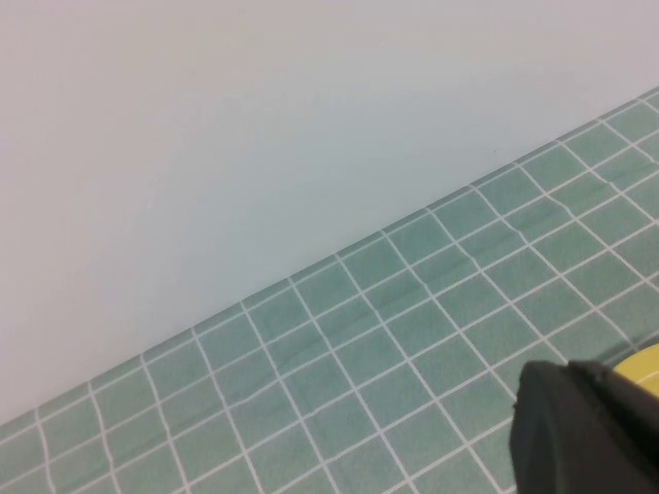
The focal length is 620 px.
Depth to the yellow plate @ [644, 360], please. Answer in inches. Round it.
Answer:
The depth is 18 inches.
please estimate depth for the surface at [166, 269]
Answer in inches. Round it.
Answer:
Its depth is about 20 inches.
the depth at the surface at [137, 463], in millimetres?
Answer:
Close to 502 millimetres.
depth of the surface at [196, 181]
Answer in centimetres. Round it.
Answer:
It's roughly 47 centimetres from the lens.
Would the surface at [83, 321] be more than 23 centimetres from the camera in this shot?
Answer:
yes
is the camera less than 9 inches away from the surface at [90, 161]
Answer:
no
